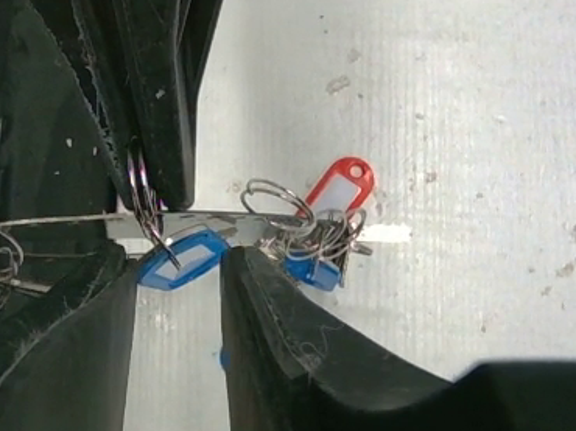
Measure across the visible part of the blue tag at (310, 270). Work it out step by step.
Physical span ≈ 2.7 cm
Endpoints: (284, 262), (339, 280)
Apparent span = √((339 - 284)² + (280 - 262)²) = 58 px
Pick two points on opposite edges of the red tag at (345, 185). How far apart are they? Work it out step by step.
Physical span ≈ 2.9 cm
Endpoints: (328, 209), (363, 162)
Apparent span = √((363 - 328)² + (209 - 162)²) = 59 px
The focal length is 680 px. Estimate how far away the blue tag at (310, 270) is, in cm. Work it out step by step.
Distance = focal length × physical span / apparent span = 680 × 2.7 / 58 = 31.7 cm
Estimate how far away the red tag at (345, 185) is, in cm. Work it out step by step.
Distance = focal length × physical span / apparent span = 680 × 2.9 / 59 = 33.4 cm
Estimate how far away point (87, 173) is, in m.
0.35
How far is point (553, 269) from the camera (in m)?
0.30
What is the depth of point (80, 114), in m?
0.35
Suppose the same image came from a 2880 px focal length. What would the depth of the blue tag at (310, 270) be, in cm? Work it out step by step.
Distance = focal length × physical span / apparent span = 2880 × 2.7 / 58 = 134.1 cm
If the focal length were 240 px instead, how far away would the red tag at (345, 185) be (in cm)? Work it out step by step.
Distance = focal length × physical span / apparent span = 240 × 2.9 / 59 = 11.8 cm
